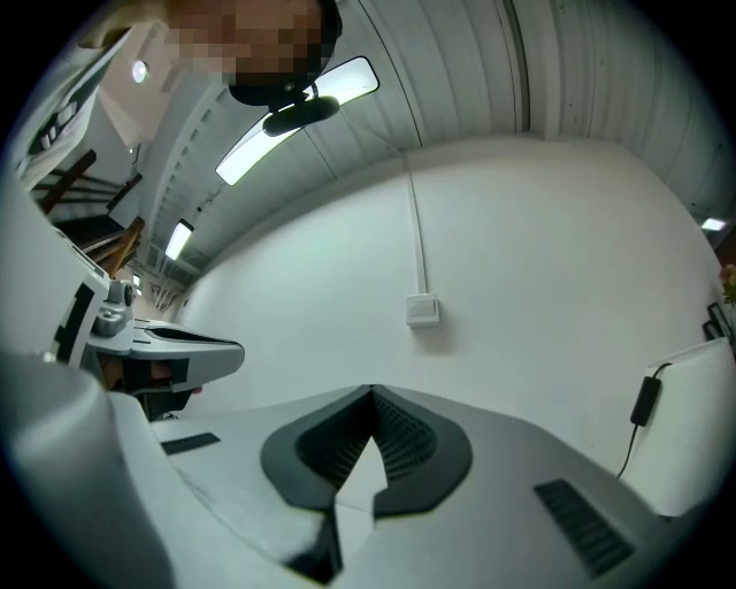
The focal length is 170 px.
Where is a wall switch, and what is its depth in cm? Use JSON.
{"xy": [422, 308], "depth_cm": 42.3}
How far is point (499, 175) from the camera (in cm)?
54.1
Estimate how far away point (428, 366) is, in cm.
39.1
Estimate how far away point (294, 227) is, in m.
1.089
